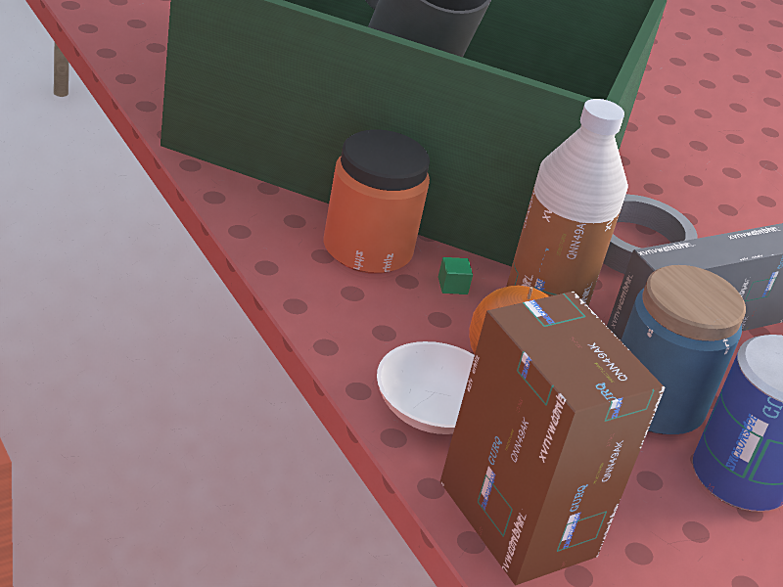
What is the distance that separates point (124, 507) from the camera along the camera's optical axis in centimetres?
173.4

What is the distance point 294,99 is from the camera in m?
1.11

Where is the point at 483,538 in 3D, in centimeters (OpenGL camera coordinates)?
(6.1, -16.3, -87.0)

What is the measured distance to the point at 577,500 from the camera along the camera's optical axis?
0.82 meters

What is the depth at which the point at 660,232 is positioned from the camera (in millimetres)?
1209

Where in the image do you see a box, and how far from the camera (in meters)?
(547, 433), 0.782 meters

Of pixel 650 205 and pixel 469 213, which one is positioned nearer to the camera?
pixel 469 213

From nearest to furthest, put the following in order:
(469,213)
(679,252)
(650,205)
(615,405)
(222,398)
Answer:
(615,405) < (679,252) < (469,213) < (650,205) < (222,398)

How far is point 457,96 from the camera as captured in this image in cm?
105.6

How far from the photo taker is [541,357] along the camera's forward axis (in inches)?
30.99

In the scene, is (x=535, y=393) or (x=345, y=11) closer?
(x=535, y=393)

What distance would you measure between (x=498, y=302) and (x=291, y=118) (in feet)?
0.88

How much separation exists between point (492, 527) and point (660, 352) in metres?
0.19

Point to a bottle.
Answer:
(574, 208)

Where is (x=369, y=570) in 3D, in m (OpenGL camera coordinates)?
(-0.029, -0.363, -1.719)

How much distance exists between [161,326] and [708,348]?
1.25 meters

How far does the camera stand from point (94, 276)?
210.1cm

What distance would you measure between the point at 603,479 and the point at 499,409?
3.06 inches

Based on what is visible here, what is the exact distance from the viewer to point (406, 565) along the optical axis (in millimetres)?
1736
